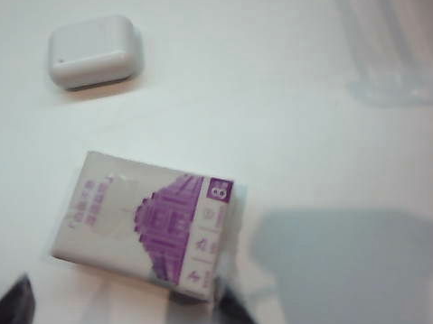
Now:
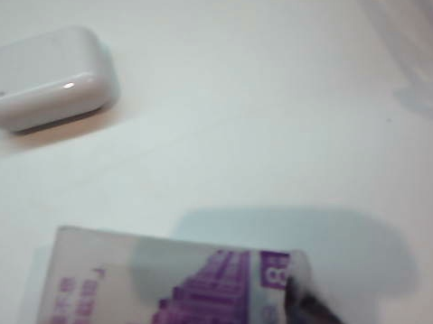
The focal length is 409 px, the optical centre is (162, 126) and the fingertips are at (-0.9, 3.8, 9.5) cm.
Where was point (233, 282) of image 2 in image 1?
[190, 193]
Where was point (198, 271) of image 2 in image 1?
[169, 184]
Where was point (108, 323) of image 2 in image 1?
[111, 208]
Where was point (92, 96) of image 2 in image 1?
[123, 67]
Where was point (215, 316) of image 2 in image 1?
[175, 210]
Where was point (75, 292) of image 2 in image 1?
[94, 189]
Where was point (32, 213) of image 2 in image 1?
[74, 144]
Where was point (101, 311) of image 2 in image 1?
[108, 201]
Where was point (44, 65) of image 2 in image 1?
[92, 42]
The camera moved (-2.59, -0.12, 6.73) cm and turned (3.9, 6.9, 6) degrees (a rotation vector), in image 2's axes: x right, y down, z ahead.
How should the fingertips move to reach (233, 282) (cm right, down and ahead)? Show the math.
Match in image 1: (190, 193)
Lens distortion: small
Corrected for the turn = (190, 193) rotated by (-3.9, -6.9, -6) degrees = (149, 221)
Disparity in x = 149 - 233 = -84 px
Pixels from centre = 149 - 162 = -13 px
Depth = (focal length * move right - pixels from centre * move ahead) / disparity = (409 * (-2.59) - (-13) * 6.73) / (-84) = (-1059.31 - (-87.49)) / (-84) = -971.82 / (-84) = 11.6 cm
Right of the camera = (x - centre x) * depth / focal length = (233 - 162) * 11.6 / 409 = 2.0 cm
Down from the camera = (y - centre y) * depth / focal length = (282 - 126) * 11.6 / 409 = 4.4 cm
From the fingertips = (right, down, depth) - fingertips = (2.0, 4.4, 11.6) - (-0.9, 3.8, 9.5) = (2.9, 0.6, 2.1) cm
Between the fingers? no
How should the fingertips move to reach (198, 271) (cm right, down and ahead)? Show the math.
Match in image 1: (169, 184)
Lens distortion: small
Corrected for the turn = (169, 184) rotated by (-3.9, -6.9, -6) degrees = (127, 215)
Disparity in x = 127 - 198 = -71 px
Pixels from centre = 127 - 162 = -35 px
Depth = (focal length * move right - pixels from centre * move ahead) / disparity = (409 * (-2.59) - (-35) * 6.73) / (-71) = (-1059.31 - (-235.55)) / (-71) = -823.76 / (-71) = 11.6 cm
Right of the camera = (x - centre x) * depth / focal length = (198 - 162) * 11.6 / 409 = 1.0 cm
Down from the camera = (y - centre y) * depth / focal length = (271 - 126) * 11.6 / 409 = 4.1 cm
From the fingertips = (right, down, depth) - fingertips = (1.0, 4.1, 11.6) - (-0.9, 3.8, 9.5) = (1.9, 0.3, 2.1) cm
Between the fingers? no
